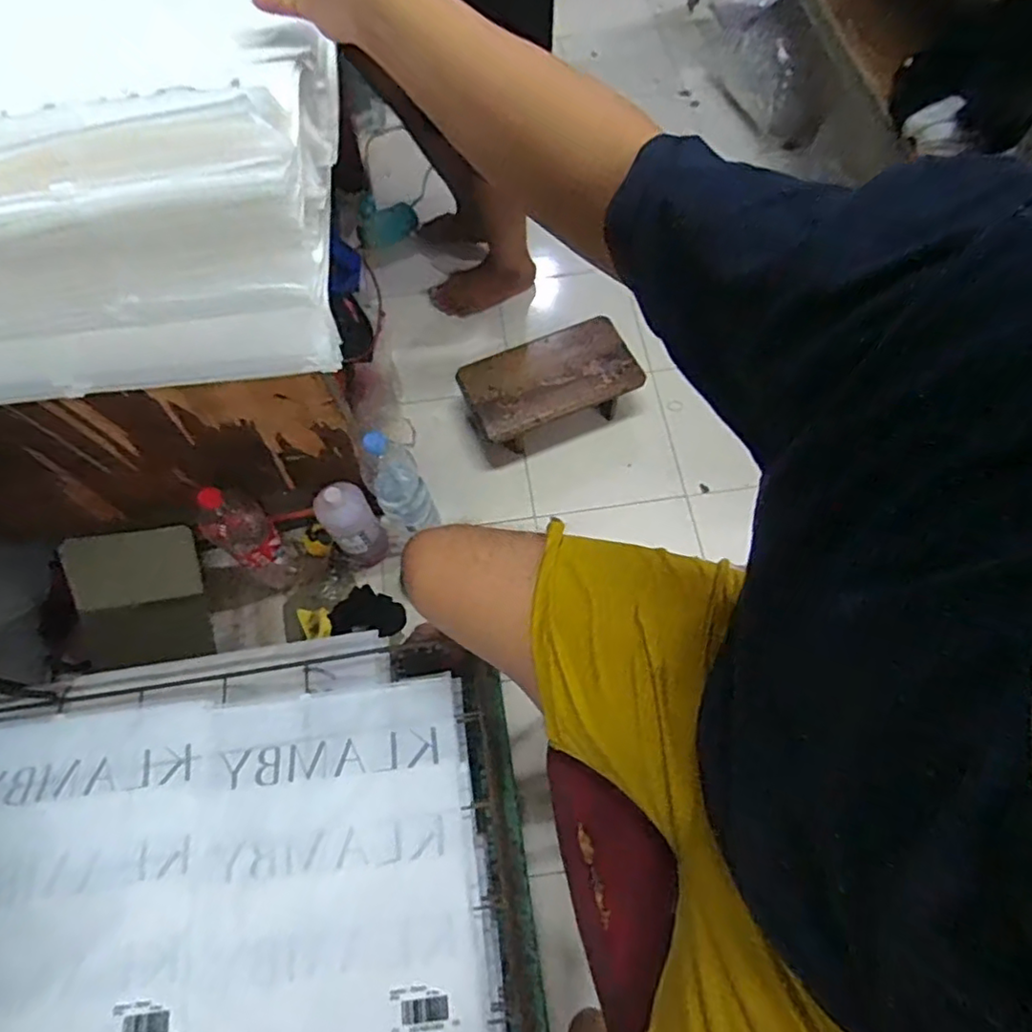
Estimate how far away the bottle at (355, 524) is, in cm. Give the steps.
Endpoints: (327, 485), (376, 564)
Actual size ≈ 15.8 cm
Size in the image = √((376 - 327)² + (564 - 485)²) = 93 px
Focal length ≈ 620 px
Distance = focal length · actual size / size in the image = 620 · 15.8 / 93 = 105.3 cm
